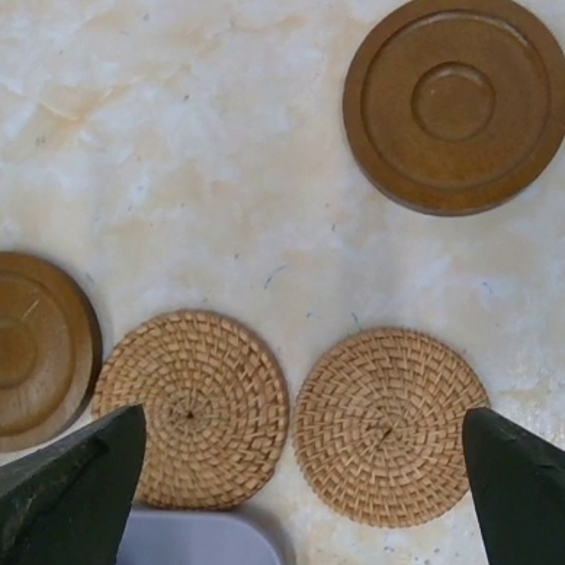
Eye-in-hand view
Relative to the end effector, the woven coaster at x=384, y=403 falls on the right.
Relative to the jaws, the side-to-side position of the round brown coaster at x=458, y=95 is 73 mm to the right.
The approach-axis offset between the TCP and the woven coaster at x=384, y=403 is 77 mm.
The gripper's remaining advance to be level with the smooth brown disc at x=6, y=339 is 119 mm.
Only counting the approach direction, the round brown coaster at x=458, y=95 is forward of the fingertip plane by 189 mm.
